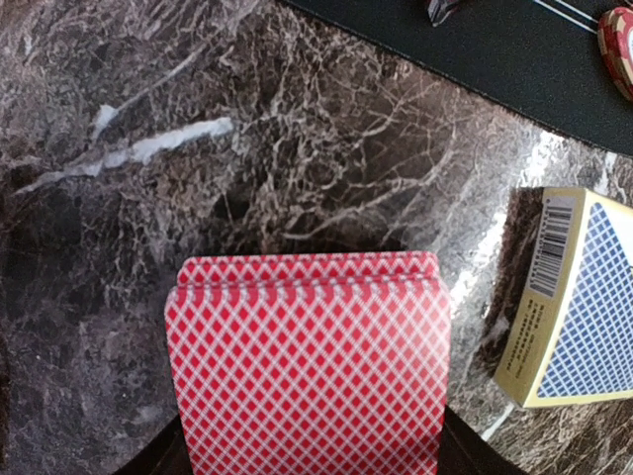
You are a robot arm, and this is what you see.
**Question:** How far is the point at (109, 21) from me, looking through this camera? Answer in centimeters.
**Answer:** 8.1

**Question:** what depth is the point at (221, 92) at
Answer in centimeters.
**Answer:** 8.5

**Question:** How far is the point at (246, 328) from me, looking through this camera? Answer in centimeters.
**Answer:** 6.6

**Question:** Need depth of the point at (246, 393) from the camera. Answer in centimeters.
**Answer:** 6.7

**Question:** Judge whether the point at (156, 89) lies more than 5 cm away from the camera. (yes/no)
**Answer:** yes

